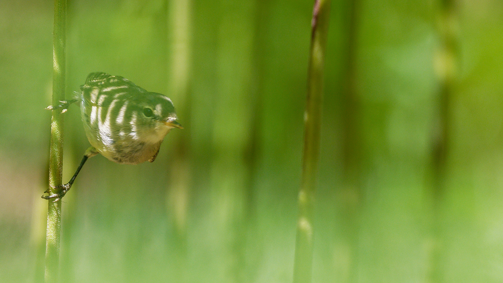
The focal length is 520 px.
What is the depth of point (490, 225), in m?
0.332
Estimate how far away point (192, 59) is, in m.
0.358
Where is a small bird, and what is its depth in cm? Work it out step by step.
Pixel: (119, 122)
Opposite edges: (42, 196), (165, 96)
Size in the image = sqrt((165 - 42)**2 + (196 - 96)**2) = 159 px
True size ~ 7.8 cm
Distance from the camera = focal length * true size / size in the image = 520 * 7.8 / 159 = 25.5 cm
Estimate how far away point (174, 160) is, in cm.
36.2
